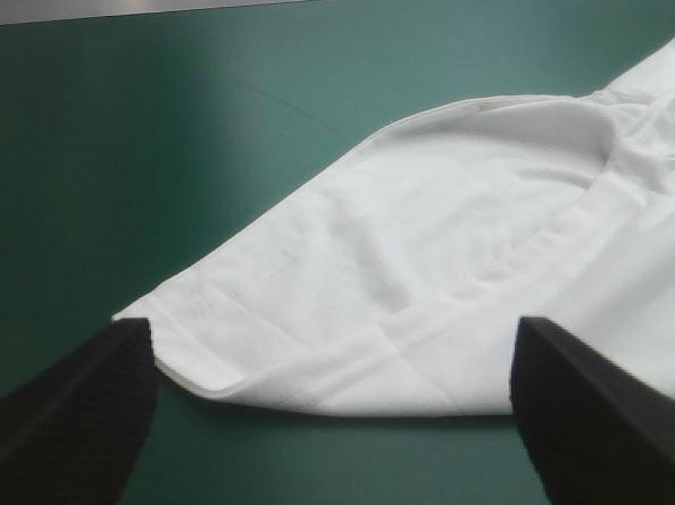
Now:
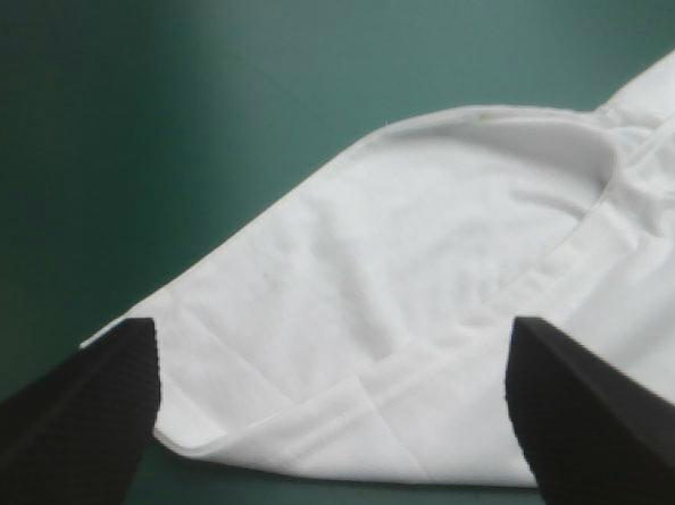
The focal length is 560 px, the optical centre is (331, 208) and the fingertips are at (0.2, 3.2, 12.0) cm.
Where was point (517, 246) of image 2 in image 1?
[527, 213]
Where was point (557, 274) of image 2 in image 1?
[568, 232]
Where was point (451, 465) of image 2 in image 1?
[479, 396]
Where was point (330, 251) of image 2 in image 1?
[345, 229]
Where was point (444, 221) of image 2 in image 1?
[454, 198]
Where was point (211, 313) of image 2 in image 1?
[235, 286]
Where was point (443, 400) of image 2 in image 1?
[465, 341]
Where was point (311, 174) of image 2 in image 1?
[324, 170]
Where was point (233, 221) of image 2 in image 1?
[250, 214]
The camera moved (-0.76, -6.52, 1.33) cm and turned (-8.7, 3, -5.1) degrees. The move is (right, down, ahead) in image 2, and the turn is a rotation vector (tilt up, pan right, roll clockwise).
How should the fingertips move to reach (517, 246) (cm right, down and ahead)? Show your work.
Same point in image 1: (527, 213)
Lens distortion: small
Without the rotation = (527, 213) rotated by (8.7, -3, 5.1) degrees = (499, 144)
Disparity in y = 144 - 246 = -102 px
Pixels from centre = 144 - 208 = -64 px
Depth = (focal length * move down - pixels from centre * move ahead) / disparity = (560 * (-6.52) - (-64) * 1.33) / (-102) = (-3651.2 - (-85.12)) / (-102) = -3566.08 / (-102) = 35.0 cm
Right of the camera = (x - centre x) * depth / focal length = (517 - 331) * 35.0 / 560 = 11.6 cm
Down from the camera = (y - centre y) * depth / focal length = (246 - 208) * 35.0 / 560 = 2.4 cm
From the fingertips = (right, down, depth) - fingertips = (11.6, 2.4, 35.0) - (0.2, 3.2, 12.0) = (11.4, -0.8, 23.0) cm
Between the fingers? no
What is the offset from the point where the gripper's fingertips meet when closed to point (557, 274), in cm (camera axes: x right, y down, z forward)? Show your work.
Same point in image 1: (568, 232)
Lens distortion: small
Without the rotation = (568, 232) rotated by (8.7, -3, 5.1) degrees = (535, 167)
Disparity in y = 167 - 274 = -107 px
Pixels from centre = 167 - 208 = -41 px
Depth = (focal length * move down - pixels from centre * move ahead) / disparity = (560 * (-6.52) - (-41) * 1.33) / (-107) = (-3651.2 - (-54.53)) / (-107) = -3596.67 / (-107) = 33.6 cm
Right of the camera: about 13.4 cm
Down from the camera: about 3.9 cm
From the fingertips = (right, down, depth) - fingertips = (13.4, 3.9, 33.6) - (0.2, 3.2, 12.0) = (13.2, 0.7, 21.6) cm
Between the fingers? no
